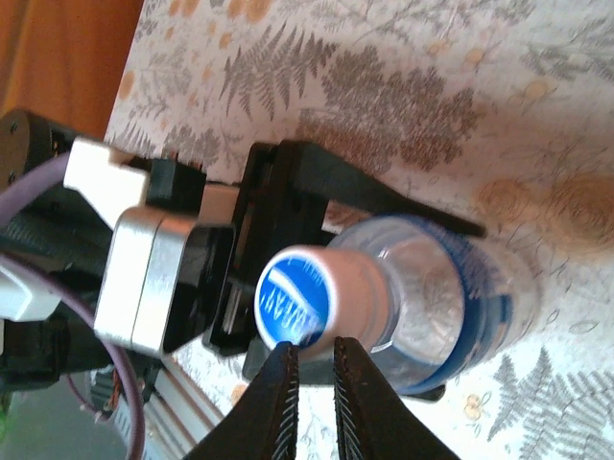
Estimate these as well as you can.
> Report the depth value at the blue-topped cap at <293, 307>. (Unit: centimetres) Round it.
9 cm.
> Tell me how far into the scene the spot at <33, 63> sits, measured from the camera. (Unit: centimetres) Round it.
56 cm.
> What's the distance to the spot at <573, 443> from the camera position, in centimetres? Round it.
18 cm.
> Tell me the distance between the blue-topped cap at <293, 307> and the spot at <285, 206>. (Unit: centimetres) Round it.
7 cm.
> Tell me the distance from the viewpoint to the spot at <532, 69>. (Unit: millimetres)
217 mm.
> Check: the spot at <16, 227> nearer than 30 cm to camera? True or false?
True.
